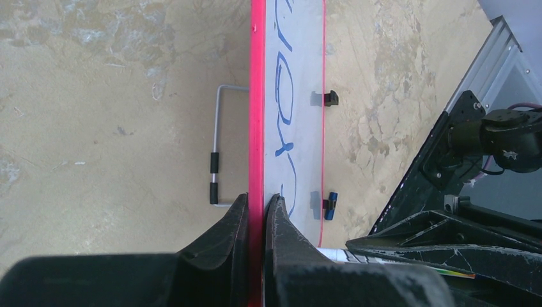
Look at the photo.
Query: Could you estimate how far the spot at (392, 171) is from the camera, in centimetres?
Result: 46.0
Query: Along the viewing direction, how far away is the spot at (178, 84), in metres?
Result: 0.329
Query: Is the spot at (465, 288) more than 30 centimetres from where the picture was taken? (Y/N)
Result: N
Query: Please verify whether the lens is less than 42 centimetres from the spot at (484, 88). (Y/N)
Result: N
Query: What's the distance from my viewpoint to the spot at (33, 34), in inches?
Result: 10.9
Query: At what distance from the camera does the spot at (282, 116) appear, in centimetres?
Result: 15.8
